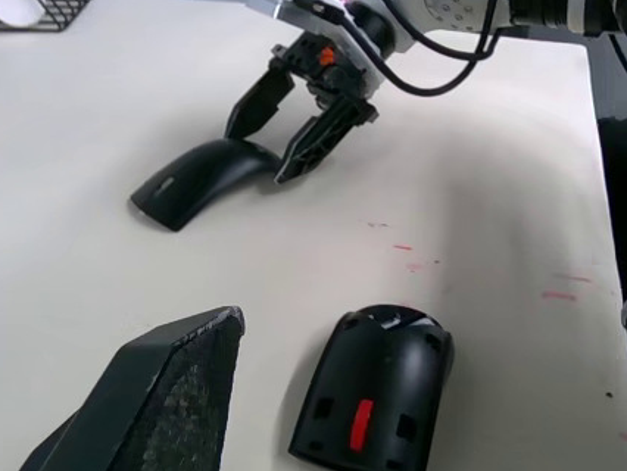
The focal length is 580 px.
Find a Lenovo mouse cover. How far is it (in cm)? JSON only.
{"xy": [365, 426], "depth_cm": 23.9}
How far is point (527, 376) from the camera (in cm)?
29.3
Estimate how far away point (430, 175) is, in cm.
44.5
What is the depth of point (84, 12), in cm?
78.4
